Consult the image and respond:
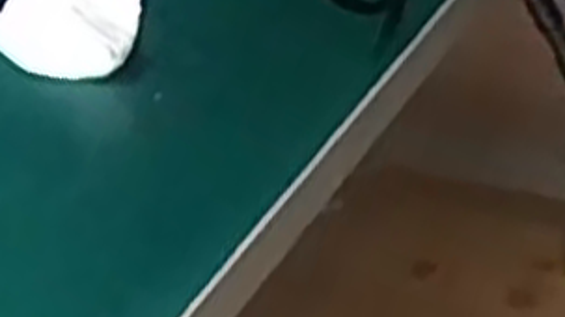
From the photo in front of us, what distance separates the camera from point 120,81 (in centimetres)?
50.2

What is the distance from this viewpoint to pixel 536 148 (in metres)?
1.296

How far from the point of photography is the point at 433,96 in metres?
1.323

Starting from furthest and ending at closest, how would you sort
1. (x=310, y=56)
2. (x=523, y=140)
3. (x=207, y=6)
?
(x=523, y=140) → (x=207, y=6) → (x=310, y=56)

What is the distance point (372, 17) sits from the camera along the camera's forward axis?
50.5 cm

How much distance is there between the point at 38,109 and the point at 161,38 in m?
0.059

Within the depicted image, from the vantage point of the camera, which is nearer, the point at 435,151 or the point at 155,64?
the point at 155,64

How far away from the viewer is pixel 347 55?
49.7cm

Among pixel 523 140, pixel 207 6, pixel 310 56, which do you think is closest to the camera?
pixel 310 56

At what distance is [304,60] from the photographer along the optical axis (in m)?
0.500

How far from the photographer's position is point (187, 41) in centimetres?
53.1

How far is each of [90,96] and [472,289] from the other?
878mm

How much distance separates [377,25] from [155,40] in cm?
8.9

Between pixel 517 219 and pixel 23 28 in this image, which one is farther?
pixel 517 219

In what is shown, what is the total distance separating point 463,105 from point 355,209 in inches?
6.29

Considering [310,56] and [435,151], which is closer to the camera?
[310,56]

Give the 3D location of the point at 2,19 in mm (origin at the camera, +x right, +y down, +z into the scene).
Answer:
(-111, -55, 531)

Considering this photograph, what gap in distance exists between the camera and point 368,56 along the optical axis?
49.9 centimetres

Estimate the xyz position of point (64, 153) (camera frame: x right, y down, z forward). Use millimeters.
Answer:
(-78, -2, 478)

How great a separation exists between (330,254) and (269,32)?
33.05 inches

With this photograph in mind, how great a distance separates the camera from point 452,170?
1365 mm

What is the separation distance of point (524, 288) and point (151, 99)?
0.887m

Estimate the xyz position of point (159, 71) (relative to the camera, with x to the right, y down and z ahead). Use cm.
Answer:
(-4.7, -3.3, 51.3)
